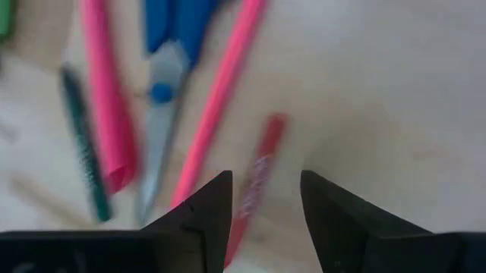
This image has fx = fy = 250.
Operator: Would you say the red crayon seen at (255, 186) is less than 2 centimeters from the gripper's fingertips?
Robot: yes
